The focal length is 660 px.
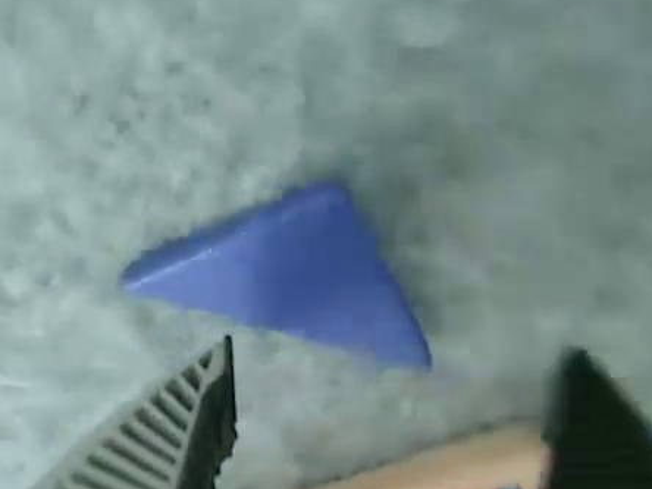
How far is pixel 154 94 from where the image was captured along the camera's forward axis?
112 millimetres

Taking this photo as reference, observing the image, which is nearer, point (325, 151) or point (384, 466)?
point (325, 151)

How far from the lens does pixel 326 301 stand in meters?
0.131

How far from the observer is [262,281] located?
128 mm

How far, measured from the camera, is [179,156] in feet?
0.387

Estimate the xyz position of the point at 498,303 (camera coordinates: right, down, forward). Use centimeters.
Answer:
(3.5, 1.2, 13.5)

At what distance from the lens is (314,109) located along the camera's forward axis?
0.113 m

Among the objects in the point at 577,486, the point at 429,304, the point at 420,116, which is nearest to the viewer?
the point at 577,486

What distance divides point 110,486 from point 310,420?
7.5 centimetres

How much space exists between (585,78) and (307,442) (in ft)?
0.334

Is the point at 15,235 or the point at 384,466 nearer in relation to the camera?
the point at 15,235

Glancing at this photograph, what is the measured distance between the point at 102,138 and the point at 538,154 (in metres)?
0.076

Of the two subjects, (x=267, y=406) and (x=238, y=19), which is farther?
(x=267, y=406)

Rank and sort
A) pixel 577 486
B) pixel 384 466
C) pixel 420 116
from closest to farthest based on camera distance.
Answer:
pixel 577 486 < pixel 420 116 < pixel 384 466

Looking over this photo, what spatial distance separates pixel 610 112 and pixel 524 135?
1.4 centimetres

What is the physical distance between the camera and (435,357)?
0.473 ft

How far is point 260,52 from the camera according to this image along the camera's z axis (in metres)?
0.108

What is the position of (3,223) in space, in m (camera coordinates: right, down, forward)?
(-0.062, -0.004, 0.126)

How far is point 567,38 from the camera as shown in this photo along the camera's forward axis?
108mm

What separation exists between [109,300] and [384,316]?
0.057m

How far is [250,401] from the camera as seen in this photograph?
153 mm

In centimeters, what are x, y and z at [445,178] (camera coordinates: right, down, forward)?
(2.1, -1.2, 12.0)

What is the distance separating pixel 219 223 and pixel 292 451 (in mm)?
68
